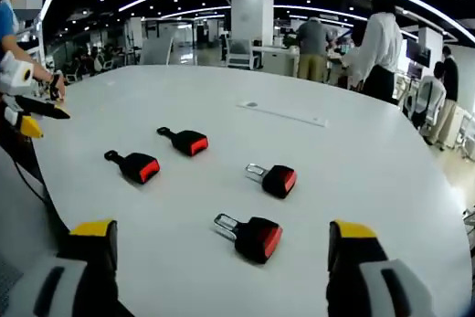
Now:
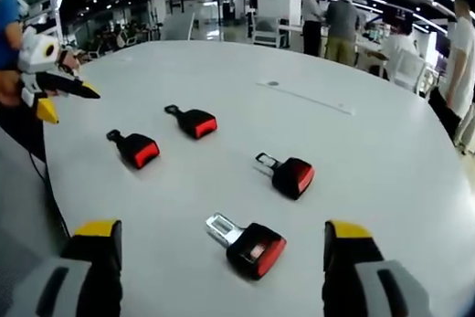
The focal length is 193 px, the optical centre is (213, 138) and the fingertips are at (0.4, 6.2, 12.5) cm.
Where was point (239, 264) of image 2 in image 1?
[245, 252]
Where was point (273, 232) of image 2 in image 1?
[271, 222]
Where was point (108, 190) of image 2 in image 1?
[115, 204]
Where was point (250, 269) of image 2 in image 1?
[255, 255]
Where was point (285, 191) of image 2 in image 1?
[274, 192]
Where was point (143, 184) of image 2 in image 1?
[148, 196]
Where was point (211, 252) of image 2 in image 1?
[220, 246]
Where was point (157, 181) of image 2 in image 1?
[160, 194]
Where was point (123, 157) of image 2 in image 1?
[125, 175]
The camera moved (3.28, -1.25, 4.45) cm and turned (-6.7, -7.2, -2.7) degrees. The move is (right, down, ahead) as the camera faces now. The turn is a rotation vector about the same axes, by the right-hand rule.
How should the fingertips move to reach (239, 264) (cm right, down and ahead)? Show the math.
In image 1: (245, 252)
Lens distortion: too large to triangulate
Depth by eye ≈ 15.9 cm
Right of the camera ≈ 2.5 cm
Down from the camera ≈ 12.3 cm
Offset = (right, down, depth) − fingertips = (2.5, 12.3, 15.9) − (0.4, 6.2, 12.5) = (2.1, 6.1, 3.4) cm
Would closing now pinch that exact spot? no
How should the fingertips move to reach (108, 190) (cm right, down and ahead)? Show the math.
In image 1: (115, 204)
Lens distortion: noticeable, but triangulation still works here
Without the rotation = (115, 204) rotated by (6.7, 7.2, 2.7) degrees = (144, 173)
Shift in x = 144 − 108 = 36 px
Pixels from centre = 144 − 213 = -69 px
Depth = (focal length × move right − pixels from centre × move ahead) / shift = (193 × 3.28 − (-69) × 4.45) / 36 = (633.04 − (-307.05)) / 36 = 940.09 / 36 = 26.1 cm
Right of the camera ≈ -16.4 cm
Down from the camera ≈ 8.0 cm
Offset = (right, down, depth) − fingertips = (-16.4, 8.0, 26.1) − (0.4, 6.2, 12.5) = (-16.8, 1.8, 13.6) cm
Would closing now pinch that exact spot? no
